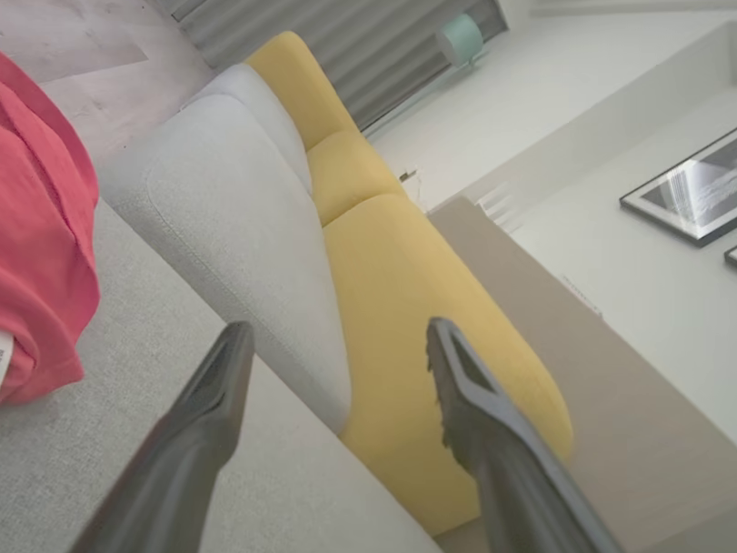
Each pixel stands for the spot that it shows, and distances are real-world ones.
dist pixel 596,56 to pixel 346,307 ... 2.03 meters
estimated depth of pixel 346,307 ... 1.17 meters
pixel 734,216 depth from viewpoint ... 1.45 meters
depth at pixel 305,200 ... 1.43 meters
pixel 62,464 z-depth ... 0.21 meters
pixel 78,82 camera depth ... 1.26 meters
pixel 303,230 depth from viewpoint ... 1.12 meters
